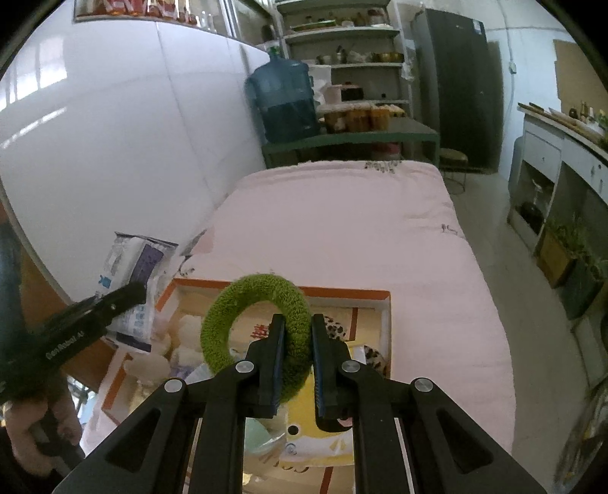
The distance from the camera to the surface at [410, 200] is 40.6 centimetres.
From the viewpoint of this photo, the surface at [265, 259] is 36.2 centimetres away.
Between the surface at [458, 133] and the surface at [140, 315], the nearer to the camera turns out to be the surface at [140, 315].
Of the surface at [258, 286] and the surface at [427, 249], the camera is farther from the surface at [427, 249].
As the crow flies, the surface at [258, 286] to the surface at [265, 259] is 23.3 centimetres.
The range from the camera to the surface at [395, 96] is 164.9 centimetres.
The 3D distance between the surface at [458, 133] and the surface at [395, 96] comes to 67.3 centimetres.
